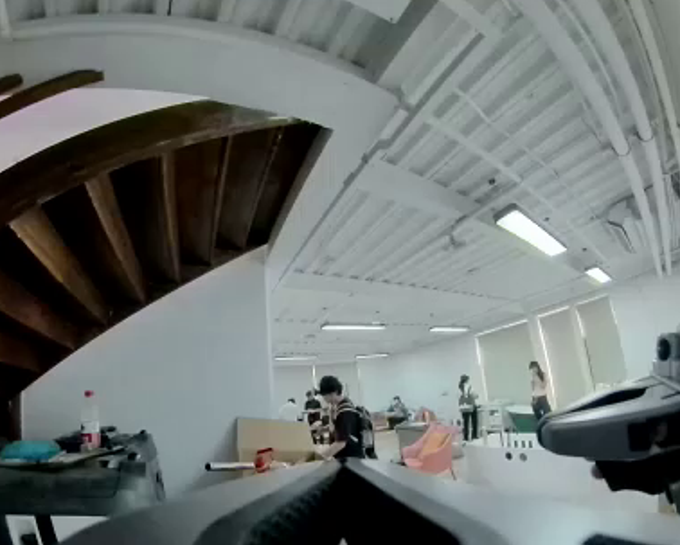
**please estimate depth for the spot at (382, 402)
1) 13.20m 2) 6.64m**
2)

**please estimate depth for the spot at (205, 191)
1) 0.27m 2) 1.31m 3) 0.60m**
2)

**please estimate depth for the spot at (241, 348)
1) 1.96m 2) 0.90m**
1)

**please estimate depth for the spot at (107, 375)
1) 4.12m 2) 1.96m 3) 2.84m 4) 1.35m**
4)

